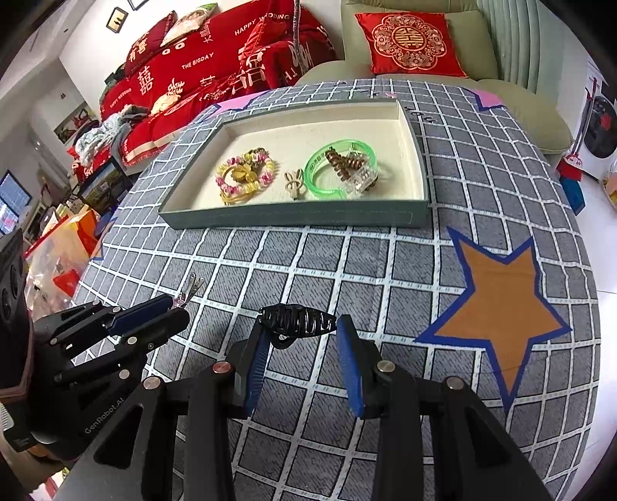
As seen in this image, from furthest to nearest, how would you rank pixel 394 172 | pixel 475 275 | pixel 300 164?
pixel 300 164 → pixel 394 172 → pixel 475 275

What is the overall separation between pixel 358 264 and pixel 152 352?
214 millimetres

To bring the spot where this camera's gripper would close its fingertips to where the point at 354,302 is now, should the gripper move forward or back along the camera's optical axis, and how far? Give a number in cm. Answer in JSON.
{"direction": "forward", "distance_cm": 4.2}

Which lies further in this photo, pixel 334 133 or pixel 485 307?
pixel 334 133

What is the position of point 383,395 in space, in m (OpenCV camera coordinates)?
(0.026, 0.042, 0.064)

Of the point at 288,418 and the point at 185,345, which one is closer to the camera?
the point at 288,418

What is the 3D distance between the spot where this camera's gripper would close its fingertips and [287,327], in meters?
0.016

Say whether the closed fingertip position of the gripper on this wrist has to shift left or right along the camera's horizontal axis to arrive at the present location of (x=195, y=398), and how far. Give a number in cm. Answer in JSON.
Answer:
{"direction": "left", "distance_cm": 3.3}

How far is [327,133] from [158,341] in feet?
0.998

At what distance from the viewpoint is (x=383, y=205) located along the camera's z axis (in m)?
0.171

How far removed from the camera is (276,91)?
45.3 cm

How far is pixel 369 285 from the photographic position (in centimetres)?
17.4

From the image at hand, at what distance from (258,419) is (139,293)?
0.671 feet

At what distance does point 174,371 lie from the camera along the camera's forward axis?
17.7cm

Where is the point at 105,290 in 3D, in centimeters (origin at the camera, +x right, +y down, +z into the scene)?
(-29.2, 4.0, 26.2)

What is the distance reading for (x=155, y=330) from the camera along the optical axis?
0.128 meters

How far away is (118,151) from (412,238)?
1962 mm

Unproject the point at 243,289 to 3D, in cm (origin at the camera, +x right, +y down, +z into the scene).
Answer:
(-5.1, 2.3, 20.1)

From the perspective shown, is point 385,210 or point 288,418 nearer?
point 288,418

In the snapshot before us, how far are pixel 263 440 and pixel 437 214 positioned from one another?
235mm

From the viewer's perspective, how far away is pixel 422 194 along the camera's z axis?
0.169 meters

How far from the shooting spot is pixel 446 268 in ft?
0.530

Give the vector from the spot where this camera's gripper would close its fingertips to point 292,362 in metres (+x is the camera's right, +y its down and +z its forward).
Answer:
(-0.008, 0.034, 0.031)

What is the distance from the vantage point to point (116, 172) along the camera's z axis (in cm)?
53.0

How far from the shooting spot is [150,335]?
123 mm

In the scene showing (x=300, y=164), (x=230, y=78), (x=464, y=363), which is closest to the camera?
(x=464, y=363)

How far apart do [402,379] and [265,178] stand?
0.246 m
